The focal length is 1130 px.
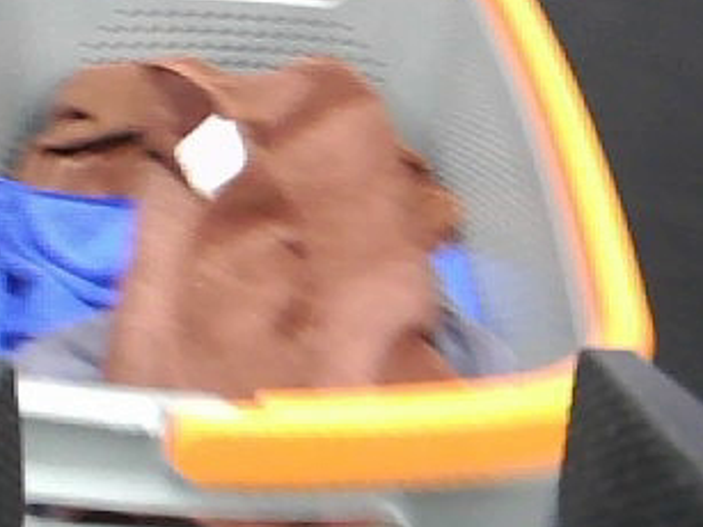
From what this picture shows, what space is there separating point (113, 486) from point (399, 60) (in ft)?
1.229

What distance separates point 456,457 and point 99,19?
39.7 centimetres

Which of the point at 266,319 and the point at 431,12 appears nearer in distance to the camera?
the point at 266,319

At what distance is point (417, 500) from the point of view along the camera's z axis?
33.5cm

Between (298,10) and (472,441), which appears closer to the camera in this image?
(472,441)

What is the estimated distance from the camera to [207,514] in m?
0.327

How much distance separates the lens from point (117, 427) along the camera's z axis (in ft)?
0.995

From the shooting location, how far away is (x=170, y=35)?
0.632 m

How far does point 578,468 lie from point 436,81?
0.521 m

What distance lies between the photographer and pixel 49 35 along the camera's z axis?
24.15 inches

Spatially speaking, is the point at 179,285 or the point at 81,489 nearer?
the point at 81,489

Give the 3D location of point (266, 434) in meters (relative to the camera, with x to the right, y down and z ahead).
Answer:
(-0.022, 0.044, 0.302)

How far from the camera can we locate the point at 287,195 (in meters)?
0.532

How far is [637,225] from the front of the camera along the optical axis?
2.315ft

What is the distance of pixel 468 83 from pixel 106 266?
0.210 metres

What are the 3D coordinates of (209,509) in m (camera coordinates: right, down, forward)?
(-0.040, 0.068, 0.324)

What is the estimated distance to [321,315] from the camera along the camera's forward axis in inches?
18.91
